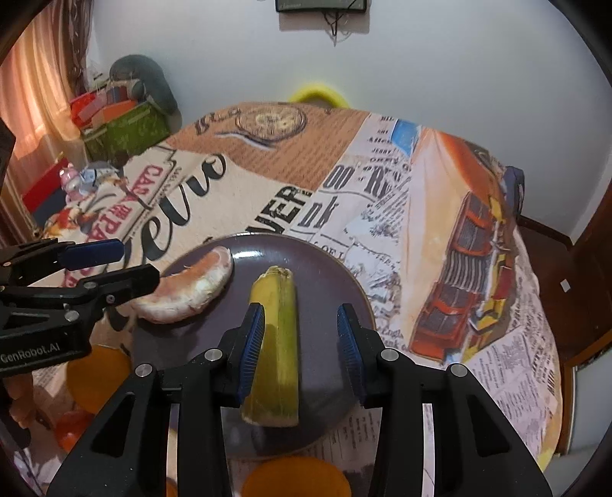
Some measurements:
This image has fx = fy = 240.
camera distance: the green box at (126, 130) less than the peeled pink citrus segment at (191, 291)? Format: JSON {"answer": false}
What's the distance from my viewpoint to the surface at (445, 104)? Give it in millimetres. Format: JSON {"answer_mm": 796}
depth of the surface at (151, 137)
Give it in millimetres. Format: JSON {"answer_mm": 1123}
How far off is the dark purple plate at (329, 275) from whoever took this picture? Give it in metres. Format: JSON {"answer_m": 0.198}
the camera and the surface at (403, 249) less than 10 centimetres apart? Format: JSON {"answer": false}
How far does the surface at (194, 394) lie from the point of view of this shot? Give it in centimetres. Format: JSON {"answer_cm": 5.7}
